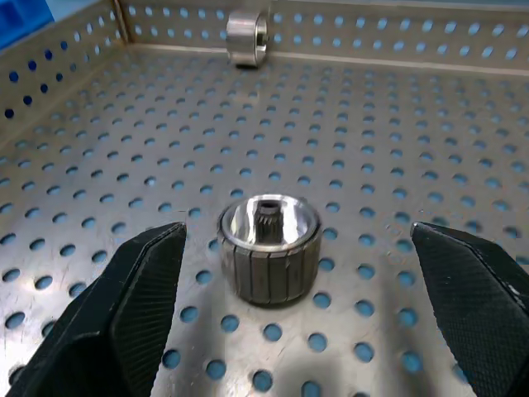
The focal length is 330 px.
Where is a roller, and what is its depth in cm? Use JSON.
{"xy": [269, 246], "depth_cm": 10.8}
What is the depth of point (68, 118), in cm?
21.4
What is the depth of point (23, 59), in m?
0.200
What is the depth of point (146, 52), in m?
0.284
